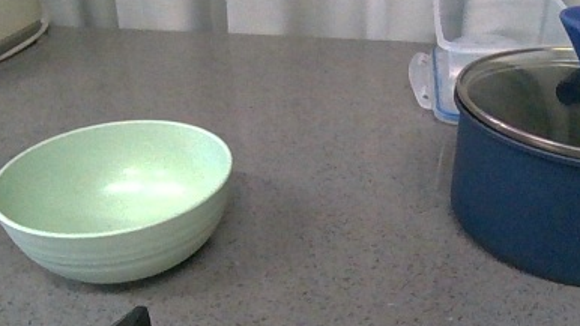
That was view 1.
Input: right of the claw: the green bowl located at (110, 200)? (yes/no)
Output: No
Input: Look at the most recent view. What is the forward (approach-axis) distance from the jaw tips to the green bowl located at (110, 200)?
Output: About 10.6 inches
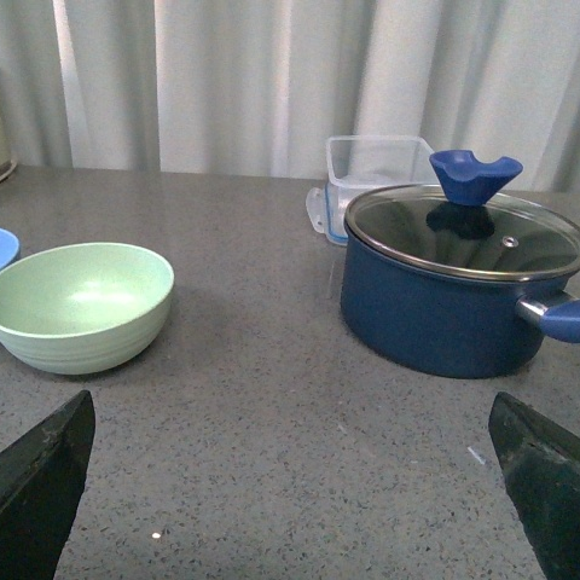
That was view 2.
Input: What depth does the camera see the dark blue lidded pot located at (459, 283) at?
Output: About 12.0 inches
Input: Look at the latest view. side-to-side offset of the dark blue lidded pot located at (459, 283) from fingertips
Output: Right: 5.1 inches
